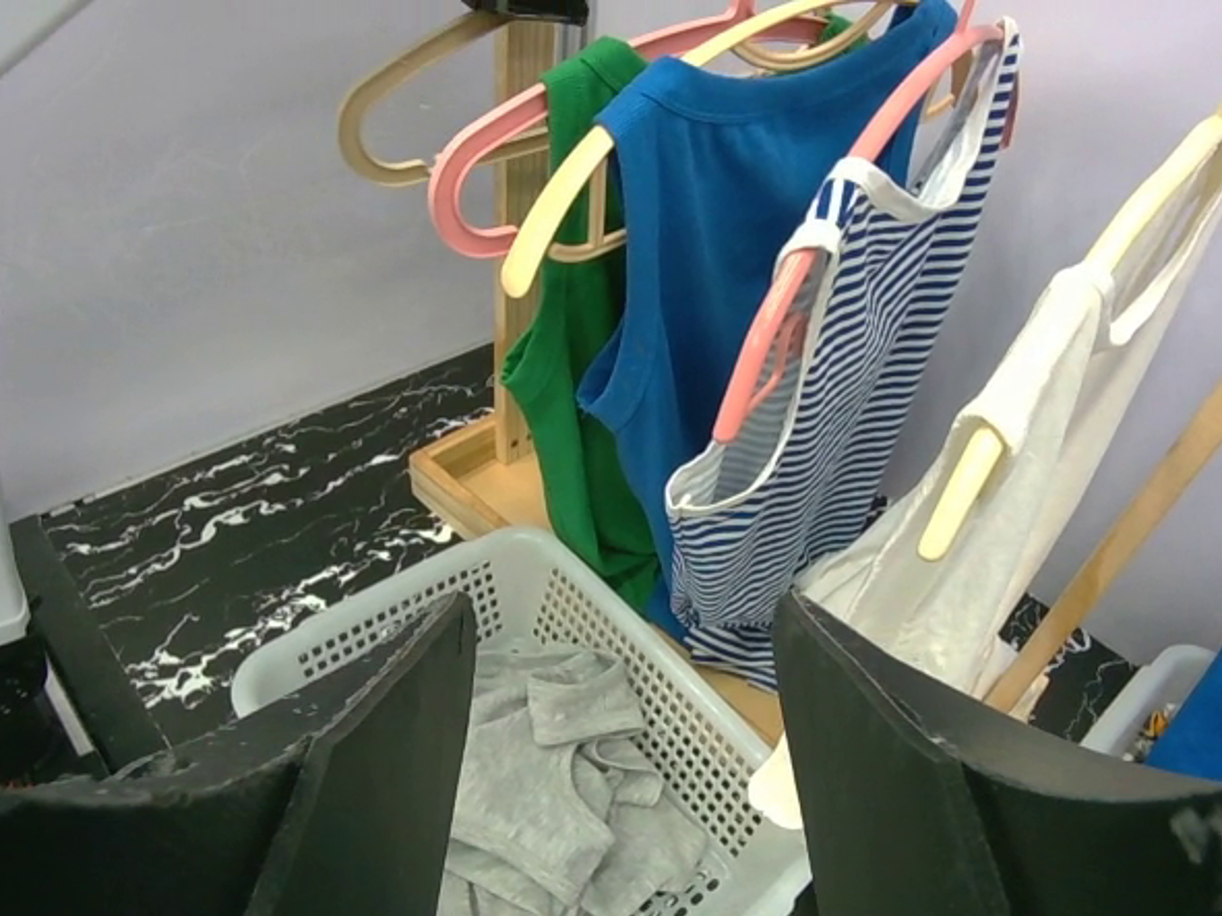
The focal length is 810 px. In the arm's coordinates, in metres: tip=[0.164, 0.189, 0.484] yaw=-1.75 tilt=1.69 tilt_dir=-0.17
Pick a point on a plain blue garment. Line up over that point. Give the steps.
Plain blue garment: pixel (726, 156)
Going straight down, the gripper lands: below the picture
Error right in the picture ≈ 0.066 m
Error up in the picture ≈ 0.368 m
Picture right, in the arm's axes = (cos(yaw), sin(yaw)) = (cos(-1.75), sin(-1.75)) = (-0.178, -0.984)
Picture up, in the arm's axes = (-sin(yaw), cos(yaw)) = (0.984, -0.178)
Move = error right × picture right + error up × picture up = 0.066 × (-0.178, -0.984) + 0.368 × (0.984, -0.178) = (0.350, -0.130) m
Target = tip + move = (0.164, 0.189) + (0.350, -0.130) = (0.514, 0.059) m
Distance to move = √(0.350² + (-0.130)²) = 0.373 m
Already lined up (within 0.02 m)? 0.373 ≥ 0.02, so no
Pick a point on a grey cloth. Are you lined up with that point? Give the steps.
Grey cloth: pixel (569, 836)
Going straight down, the gripper lands: below the picture
Error right in the picture ≈ 0.001 m
Error up in the picture ≈ 0.136 m
Picture right, in the arm's axes = (cos(yaw), sin(yaw)) = (cos(-1.75), sin(-1.75)) = (-0.178, -0.984)
Picture up, in the arm's axes = (-sin(yaw), cos(yaw)) = (0.984, -0.178)
Move = error right × picture right + error up × picture up = 0.001 × (-0.178, -0.984) + 0.136 × (0.984, -0.178) = (0.134, -0.025) m
Target = tip + move = (0.164, 0.189) + (0.134, -0.025) = (0.298, 0.164) m
Distance to move = √(0.134² + (-0.025)²) = 0.136 m
Lined up (within 0.02 m)? 0.136 ≥ 0.02, so no
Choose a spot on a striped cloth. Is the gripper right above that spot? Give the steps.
Striped cloth: pixel (764, 476)
Going straight down, the gripper lands: below the picture
Error right in the picture ≈ 0.089 m
Error up in the picture ≈ 0.220 m
Picture right, in the arm's axes = (cos(yaw), sin(yaw)) = (cos(-1.75), sin(-1.75)) = (-0.178, -0.984)
Picture up, in the arm's axes = (-sin(yaw), cos(yaw)) = (0.984, -0.178)
Move = error right × picture right + error up × picture up = 0.089 × (-0.178, -0.984) + 0.220 × (0.984, -0.178) = (0.201, -0.127) m
Target = tip + move = (0.164, 0.189) + (0.201, -0.127) = (0.365, 0.062) m
Distance to move = √(0.201² + (-0.127)²) = 0.238 m
Lined up (within 0.02 m)? 0.238 ≥ 0.02, so no
